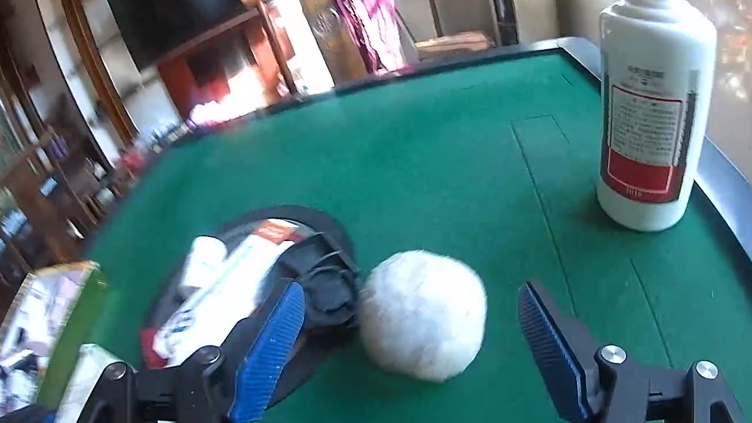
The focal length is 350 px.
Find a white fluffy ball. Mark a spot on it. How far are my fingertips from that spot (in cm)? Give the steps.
Where the fingertips would meet: at (413, 286), depth ≈ 12.9 cm
White fluffy ball: at (424, 314), depth ≈ 15.2 cm
Ahead = object depth - fingertip depth = 15.2 - 12.9 = 2.3 cm
Right of the fingertips ≈ 0.5 cm
Down from the fingertips ≈ 1.9 cm
Total distance = √(ahead² + right² + down²) = √(2.3² + 0.5² + 1.9²) = 3.0 cm
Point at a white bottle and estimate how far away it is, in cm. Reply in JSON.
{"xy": [653, 121], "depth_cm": 16.8}
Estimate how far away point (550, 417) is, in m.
0.143
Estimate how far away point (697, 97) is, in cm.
14.7
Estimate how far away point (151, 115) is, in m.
2.199
